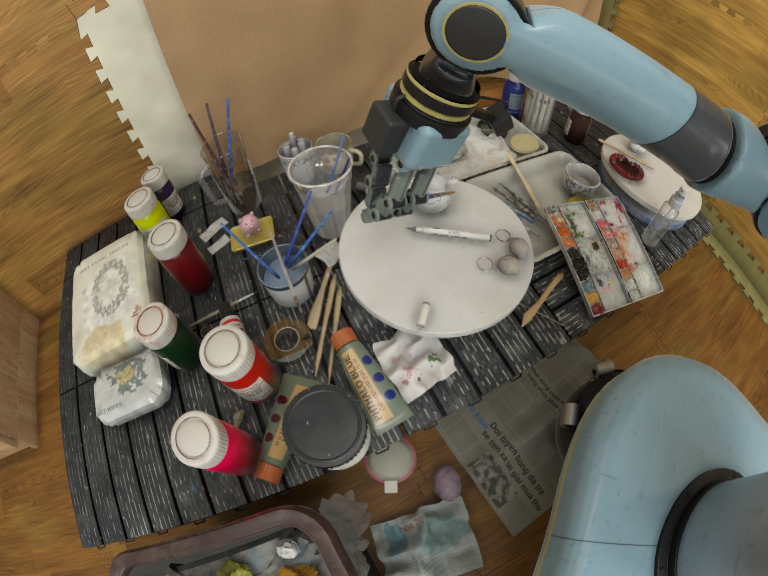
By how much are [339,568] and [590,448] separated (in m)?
0.286

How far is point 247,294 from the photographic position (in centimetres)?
56.6

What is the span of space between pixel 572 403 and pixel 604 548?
0.224 meters

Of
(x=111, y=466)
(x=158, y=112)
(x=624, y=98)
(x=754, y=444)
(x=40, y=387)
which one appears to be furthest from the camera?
(x=40, y=387)

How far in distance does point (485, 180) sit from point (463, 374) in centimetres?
37.4

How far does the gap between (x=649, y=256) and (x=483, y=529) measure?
0.579 metres

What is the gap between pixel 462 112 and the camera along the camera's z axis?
0.248 meters

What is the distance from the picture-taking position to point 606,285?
53.3 cm

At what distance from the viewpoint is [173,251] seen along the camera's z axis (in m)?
0.470

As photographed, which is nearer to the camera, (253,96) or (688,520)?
(688,520)

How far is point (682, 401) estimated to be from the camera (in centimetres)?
32.9

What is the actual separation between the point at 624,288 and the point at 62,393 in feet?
3.357

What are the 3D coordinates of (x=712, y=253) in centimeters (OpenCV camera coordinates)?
(95.0, -10.0, 75.2)

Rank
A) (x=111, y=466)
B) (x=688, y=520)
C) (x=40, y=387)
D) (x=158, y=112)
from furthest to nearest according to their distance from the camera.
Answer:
1. (x=40, y=387)
2. (x=158, y=112)
3. (x=111, y=466)
4. (x=688, y=520)

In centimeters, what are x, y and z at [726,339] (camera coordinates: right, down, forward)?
(85.0, 12.8, 61.8)

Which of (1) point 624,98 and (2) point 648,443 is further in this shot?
(2) point 648,443

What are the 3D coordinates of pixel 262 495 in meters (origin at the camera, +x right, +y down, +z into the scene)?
(-0.158, 0.269, 0.404)

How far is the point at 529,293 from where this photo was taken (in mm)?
545

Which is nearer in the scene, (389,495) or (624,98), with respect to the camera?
(624,98)

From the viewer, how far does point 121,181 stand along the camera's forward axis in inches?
24.77

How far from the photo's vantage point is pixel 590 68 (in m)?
0.178

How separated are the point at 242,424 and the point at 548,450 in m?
0.498

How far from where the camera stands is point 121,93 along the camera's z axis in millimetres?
493
